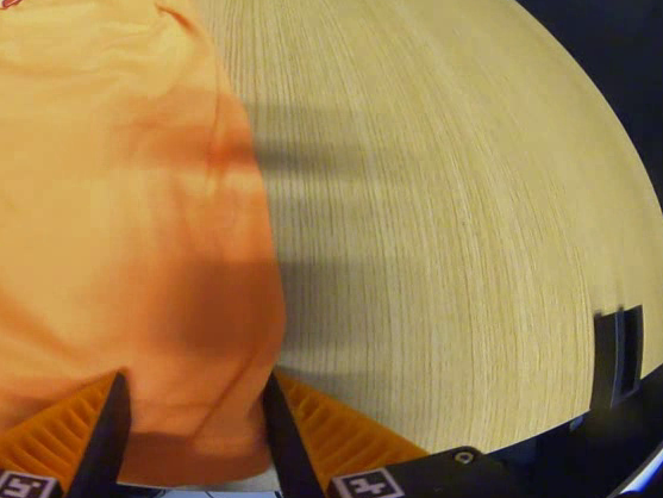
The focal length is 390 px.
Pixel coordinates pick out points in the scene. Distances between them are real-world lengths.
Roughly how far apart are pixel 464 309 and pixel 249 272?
0.345 ft

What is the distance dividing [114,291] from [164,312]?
0.072 feet

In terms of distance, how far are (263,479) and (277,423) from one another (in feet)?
0.13

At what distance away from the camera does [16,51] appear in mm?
152

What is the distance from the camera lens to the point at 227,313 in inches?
5.58

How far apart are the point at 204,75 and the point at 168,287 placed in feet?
0.45

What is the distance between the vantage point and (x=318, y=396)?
0.13 m

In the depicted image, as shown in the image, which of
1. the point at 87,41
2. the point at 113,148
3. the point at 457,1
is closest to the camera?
the point at 113,148

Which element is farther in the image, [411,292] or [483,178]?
[483,178]

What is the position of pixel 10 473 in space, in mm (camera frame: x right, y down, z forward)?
(-65, 63, 50)

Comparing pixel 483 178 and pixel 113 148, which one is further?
pixel 483 178

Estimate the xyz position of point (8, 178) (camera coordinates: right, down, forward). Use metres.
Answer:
(-0.145, -0.037, 0.126)

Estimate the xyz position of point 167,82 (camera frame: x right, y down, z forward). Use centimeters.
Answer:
(-8.2, -10.3, 17.4)

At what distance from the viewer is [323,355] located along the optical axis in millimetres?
150

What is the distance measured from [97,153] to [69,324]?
9.1 centimetres

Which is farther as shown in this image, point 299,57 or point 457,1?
point 457,1

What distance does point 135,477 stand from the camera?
0.11m

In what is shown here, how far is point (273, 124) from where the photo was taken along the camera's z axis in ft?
0.62

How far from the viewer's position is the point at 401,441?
0.344 feet

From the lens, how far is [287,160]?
18.0cm

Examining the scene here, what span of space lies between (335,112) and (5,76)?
0.20 metres

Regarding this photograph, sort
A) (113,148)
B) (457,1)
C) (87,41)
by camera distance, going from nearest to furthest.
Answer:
1. (113,148)
2. (87,41)
3. (457,1)

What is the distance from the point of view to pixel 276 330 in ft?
0.48
